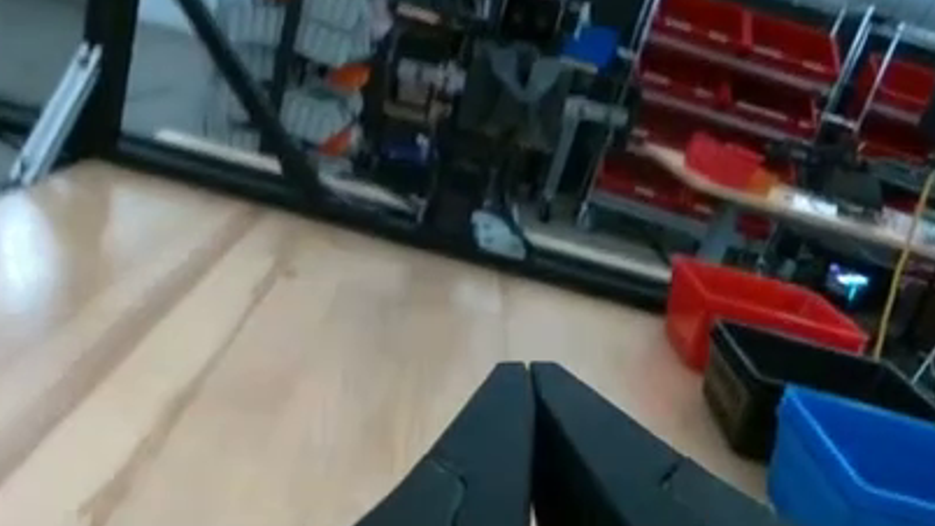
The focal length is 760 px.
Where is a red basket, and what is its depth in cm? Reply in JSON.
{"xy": [791, 47], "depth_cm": 404.0}
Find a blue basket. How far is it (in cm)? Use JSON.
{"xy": [880, 503], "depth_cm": 36.8}
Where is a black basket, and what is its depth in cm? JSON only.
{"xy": [740, 361], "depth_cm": 52.5}
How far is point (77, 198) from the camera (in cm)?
58.1
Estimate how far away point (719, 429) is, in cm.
55.2
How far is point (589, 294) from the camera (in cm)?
74.2
